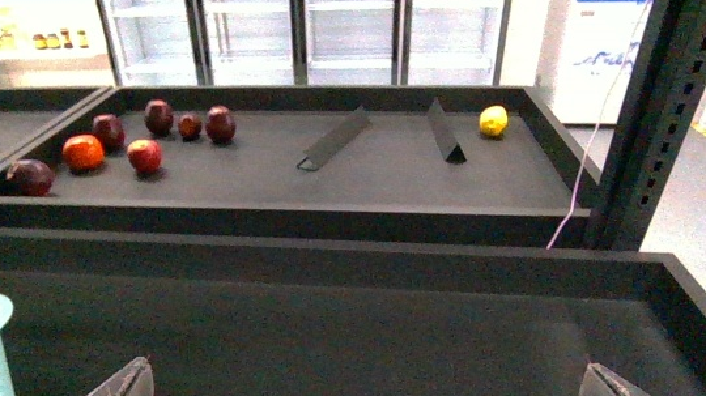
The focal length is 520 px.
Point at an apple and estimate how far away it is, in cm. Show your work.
Position in the image: (144, 152)
Edges: (144, 140), (144, 174)
Apparent size = 174 - 140 = 34 px
Physical size: about 7.1 cm
Distance from the camera = focal length * physical size / apparent size = 520 * 7.1 / 34 = 108.6 cm
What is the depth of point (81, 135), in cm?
124.4
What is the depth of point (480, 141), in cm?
119.8
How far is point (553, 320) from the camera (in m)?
0.71
